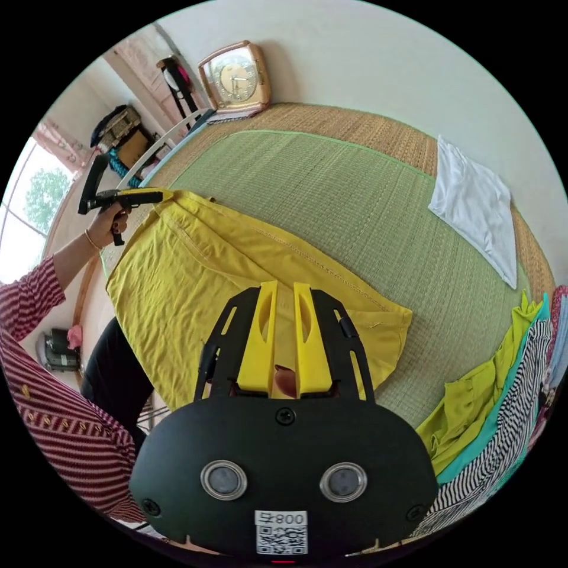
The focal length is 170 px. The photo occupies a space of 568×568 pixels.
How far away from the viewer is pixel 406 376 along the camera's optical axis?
0.182m

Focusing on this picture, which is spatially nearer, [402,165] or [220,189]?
[402,165]

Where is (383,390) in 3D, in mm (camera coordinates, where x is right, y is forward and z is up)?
(135, 185, -144)

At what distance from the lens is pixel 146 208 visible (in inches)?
16.66

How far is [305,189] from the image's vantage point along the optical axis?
0.288 metres

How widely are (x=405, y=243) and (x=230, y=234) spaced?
31.0 cm

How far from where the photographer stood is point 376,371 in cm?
18.3

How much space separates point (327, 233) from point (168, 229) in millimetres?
375

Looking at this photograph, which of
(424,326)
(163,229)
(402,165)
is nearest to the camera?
(424,326)

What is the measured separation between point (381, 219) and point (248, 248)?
0.236 m

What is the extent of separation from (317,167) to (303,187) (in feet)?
0.220

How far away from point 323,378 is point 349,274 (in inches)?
7.48

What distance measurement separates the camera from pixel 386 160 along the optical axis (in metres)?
0.264

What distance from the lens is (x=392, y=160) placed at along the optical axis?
0.261 meters

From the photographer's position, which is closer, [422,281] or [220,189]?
[422,281]

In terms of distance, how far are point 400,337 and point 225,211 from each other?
377 mm

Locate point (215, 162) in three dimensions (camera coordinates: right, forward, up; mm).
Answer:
(-216, 387, 379)

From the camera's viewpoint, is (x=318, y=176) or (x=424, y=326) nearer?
(x=424, y=326)

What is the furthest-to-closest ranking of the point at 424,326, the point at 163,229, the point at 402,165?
the point at 163,229 → the point at 402,165 → the point at 424,326

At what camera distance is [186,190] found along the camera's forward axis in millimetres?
352

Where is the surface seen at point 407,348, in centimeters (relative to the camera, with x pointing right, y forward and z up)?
(17.2, 19.2, -8.5)

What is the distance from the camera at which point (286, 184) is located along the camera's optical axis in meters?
0.302

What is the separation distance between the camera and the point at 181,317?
0.271m
